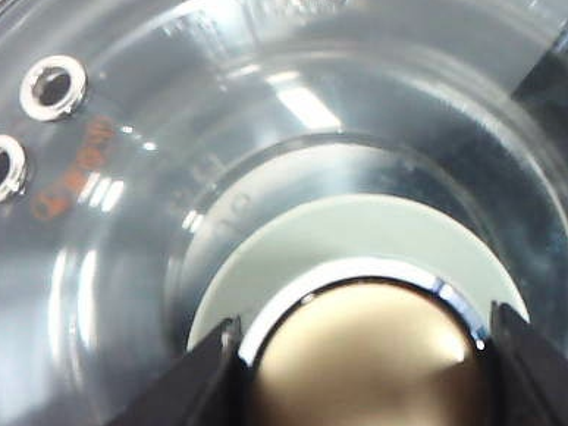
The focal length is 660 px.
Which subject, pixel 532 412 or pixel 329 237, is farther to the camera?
pixel 329 237

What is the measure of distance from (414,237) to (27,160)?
0.371ft

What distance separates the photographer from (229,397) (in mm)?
111

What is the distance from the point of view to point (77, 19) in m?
0.179

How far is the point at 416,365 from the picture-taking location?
4.32 inches

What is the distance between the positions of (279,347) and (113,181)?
0.111m

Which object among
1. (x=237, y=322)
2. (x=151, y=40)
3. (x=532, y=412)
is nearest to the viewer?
(x=532, y=412)

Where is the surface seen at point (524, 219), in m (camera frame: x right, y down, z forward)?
(0.088, 0.003, 0.236)

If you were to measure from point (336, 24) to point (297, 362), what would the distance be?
116 millimetres

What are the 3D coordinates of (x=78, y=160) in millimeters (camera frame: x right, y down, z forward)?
(-57, -15, 198)

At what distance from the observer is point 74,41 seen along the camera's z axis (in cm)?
18.0

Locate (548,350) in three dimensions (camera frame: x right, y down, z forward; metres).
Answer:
(0.042, 0.022, 0.104)

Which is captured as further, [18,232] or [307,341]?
[18,232]

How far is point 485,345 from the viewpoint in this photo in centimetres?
11.1

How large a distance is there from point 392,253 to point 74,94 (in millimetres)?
103

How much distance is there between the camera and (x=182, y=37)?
188mm

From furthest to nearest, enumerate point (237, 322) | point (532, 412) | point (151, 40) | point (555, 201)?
point (555, 201)
point (151, 40)
point (237, 322)
point (532, 412)

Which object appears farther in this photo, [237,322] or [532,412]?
[237,322]

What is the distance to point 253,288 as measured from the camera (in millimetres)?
135

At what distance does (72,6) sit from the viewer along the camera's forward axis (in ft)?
0.582

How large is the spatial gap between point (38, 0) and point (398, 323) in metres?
0.126

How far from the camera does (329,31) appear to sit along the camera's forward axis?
0.196m

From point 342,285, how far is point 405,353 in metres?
0.015
